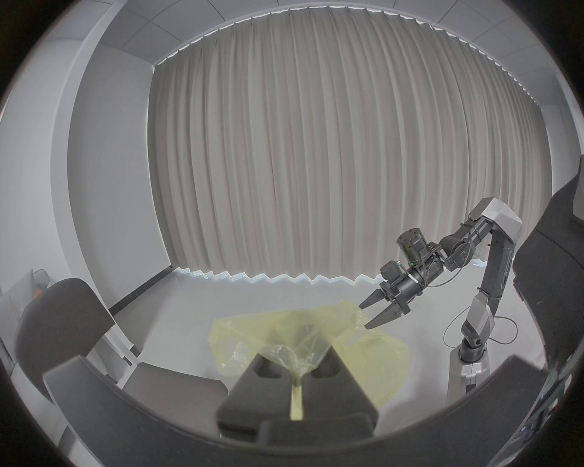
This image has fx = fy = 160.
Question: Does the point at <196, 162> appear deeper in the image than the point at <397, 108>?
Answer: Yes.

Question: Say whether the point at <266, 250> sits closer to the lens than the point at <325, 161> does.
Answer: No.

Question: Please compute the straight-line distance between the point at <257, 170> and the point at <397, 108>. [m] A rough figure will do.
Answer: A straight line from the point at <257, 170> to the point at <397, 108> would be 1.3m long.

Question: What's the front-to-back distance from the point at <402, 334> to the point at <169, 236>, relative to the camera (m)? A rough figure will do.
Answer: The distance from the camera to the point at <169, 236> minus the distance to the point at <402, 334> comes out to 0.9m.

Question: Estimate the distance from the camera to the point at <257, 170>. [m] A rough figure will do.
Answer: The point at <257, 170> appears at a camera distance of 1.3m.

